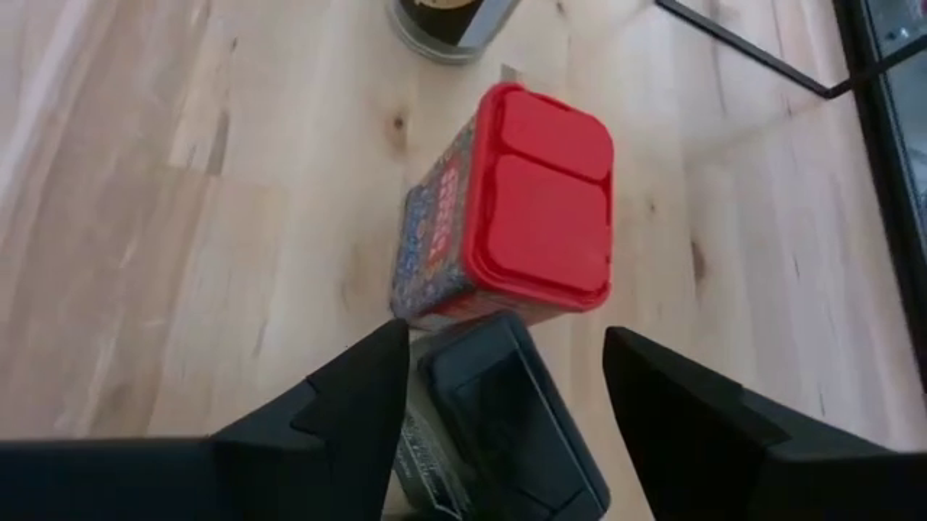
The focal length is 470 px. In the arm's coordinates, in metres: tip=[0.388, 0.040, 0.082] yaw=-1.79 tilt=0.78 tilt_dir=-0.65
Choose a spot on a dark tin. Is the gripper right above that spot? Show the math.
Dark tin: pixel (500, 414)
Going straight down, the gripper lands at: (494, 349)
Gap right in the image ≈ 0.001 m
Gap up in the image ≈ -0.015 m
Image right, in the arm's axes = (cos(yaw), sin(yaw)) = (cos(-1.79), sin(-1.79)) = (-0.217, -0.976)
Image up, in the arm's axes = (-sin(yaw), cos(yaw)) = (0.976, -0.217)
Move = gap right * image right + gap up * image up = 0.001 * (-0.217, -0.976) + (-0.015) * (0.976, -0.217) = (-0.015, 0.002) m
Goal = tip + move = (0.388, 0.040) + (-0.015, 0.002) = (0.373, 0.042) m
Distance to move = sqrt((-0.015)^2 + 0.002^2) = 0.015 m
Lined up (within 0.02 m)? 0.015 < 0.02, so yes
